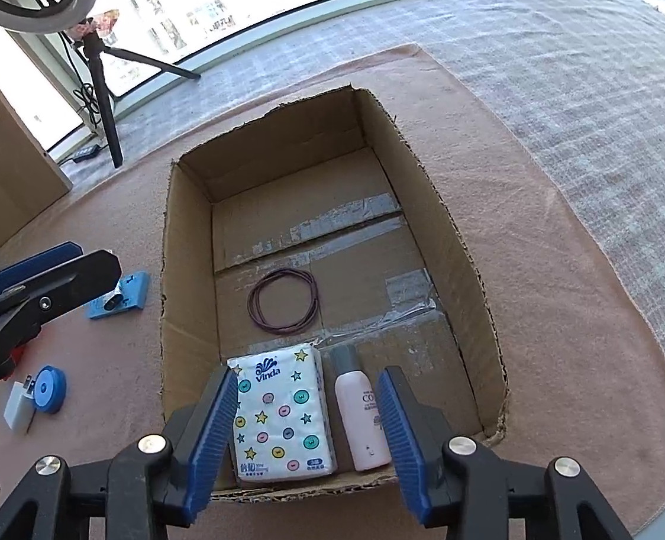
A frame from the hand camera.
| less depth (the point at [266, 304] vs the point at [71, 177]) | the point at [266, 304] |
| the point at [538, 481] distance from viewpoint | 0.065 m |
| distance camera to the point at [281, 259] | 0.273 m |
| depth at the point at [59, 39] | 0.360 m |
